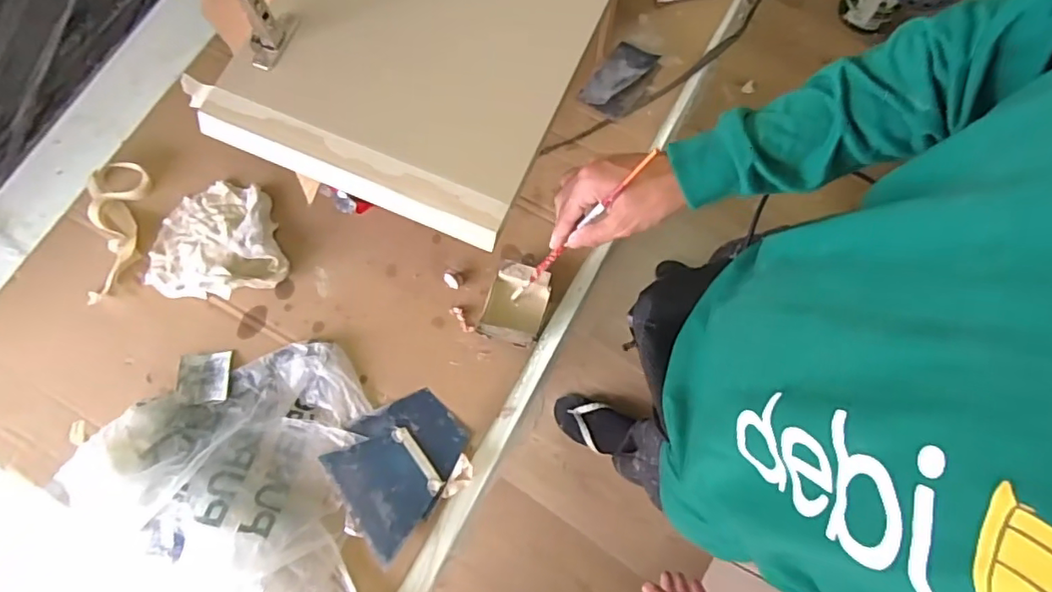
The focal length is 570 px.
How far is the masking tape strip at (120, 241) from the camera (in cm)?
71.5
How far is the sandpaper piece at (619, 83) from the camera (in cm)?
77.3
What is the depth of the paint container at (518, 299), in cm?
68.6
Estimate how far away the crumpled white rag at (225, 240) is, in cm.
70.9
